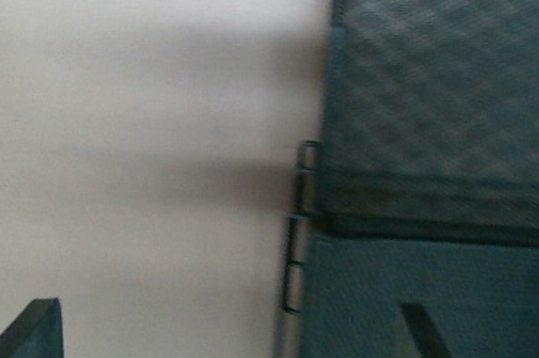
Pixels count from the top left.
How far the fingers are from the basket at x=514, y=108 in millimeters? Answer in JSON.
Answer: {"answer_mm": 280}
